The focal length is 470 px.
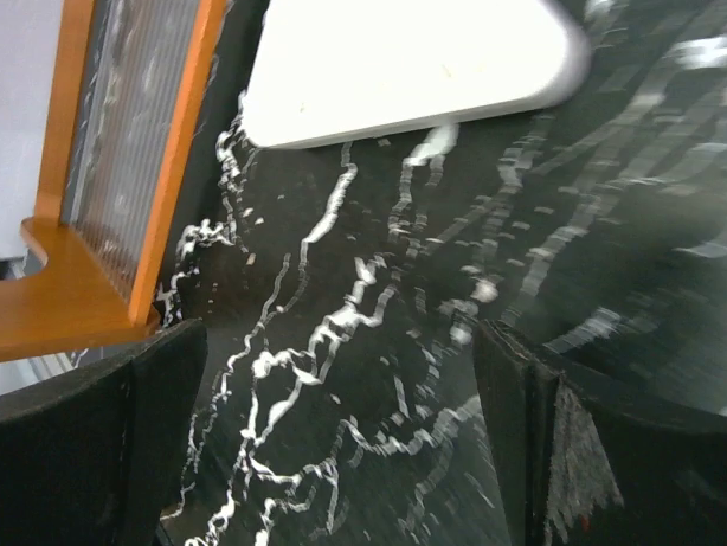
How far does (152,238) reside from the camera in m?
0.304

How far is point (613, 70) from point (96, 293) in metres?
0.347

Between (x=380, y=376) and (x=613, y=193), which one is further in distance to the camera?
(x=380, y=376)

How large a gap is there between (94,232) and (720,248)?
41.9cm

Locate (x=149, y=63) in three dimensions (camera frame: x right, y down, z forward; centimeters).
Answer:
(-15.4, -15.1, 33.3)

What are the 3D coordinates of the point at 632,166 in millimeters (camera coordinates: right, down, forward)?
(94, -37, 162)

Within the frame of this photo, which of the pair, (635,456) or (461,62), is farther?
(461,62)

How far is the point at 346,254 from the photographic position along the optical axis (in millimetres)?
239

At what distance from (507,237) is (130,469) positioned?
152 mm

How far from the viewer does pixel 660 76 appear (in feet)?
0.511

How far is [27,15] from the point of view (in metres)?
0.410

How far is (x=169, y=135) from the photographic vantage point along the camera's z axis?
0.293 m

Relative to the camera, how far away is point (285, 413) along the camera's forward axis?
270 mm

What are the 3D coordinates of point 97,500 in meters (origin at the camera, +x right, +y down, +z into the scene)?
(-0.050, 0.043, 0.087)

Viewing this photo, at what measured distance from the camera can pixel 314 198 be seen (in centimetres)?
25.0

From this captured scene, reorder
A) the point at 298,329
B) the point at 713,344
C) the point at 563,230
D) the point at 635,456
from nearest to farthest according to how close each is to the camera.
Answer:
the point at 635,456 → the point at 713,344 → the point at 563,230 → the point at 298,329

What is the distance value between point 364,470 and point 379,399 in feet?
0.131

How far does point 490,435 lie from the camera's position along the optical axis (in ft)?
0.427

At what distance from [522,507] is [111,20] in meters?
0.431

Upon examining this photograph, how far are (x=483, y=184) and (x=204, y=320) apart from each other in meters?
0.209

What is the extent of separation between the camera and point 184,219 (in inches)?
12.66

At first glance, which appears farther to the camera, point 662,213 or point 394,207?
point 394,207

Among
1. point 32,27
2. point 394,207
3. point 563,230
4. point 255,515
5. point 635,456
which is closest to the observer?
point 635,456
